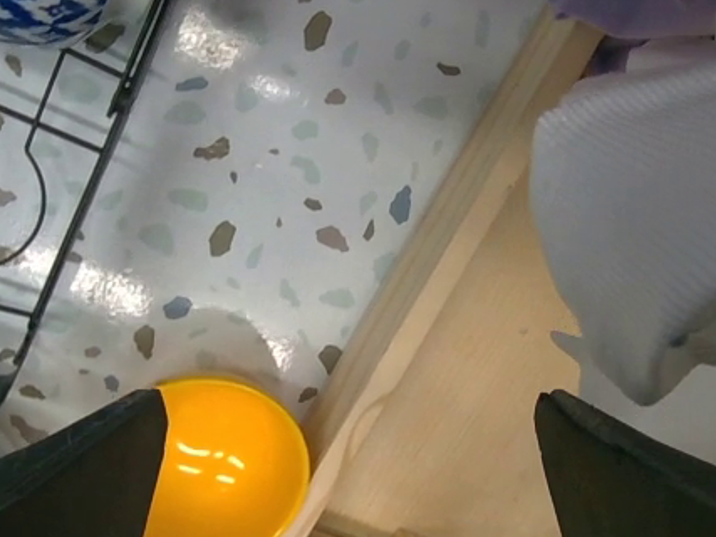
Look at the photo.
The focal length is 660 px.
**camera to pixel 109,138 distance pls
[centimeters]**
33.6 cm

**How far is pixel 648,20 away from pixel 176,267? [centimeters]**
25.0 cm

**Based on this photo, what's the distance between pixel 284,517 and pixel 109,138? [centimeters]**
21.6 cm

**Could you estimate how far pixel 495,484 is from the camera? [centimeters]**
43.7 cm

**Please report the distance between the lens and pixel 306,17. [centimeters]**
34.6 cm

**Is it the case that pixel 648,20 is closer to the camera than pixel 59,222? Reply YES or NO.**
YES

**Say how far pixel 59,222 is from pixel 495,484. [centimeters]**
31.5 cm

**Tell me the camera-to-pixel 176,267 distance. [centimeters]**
35.8 cm

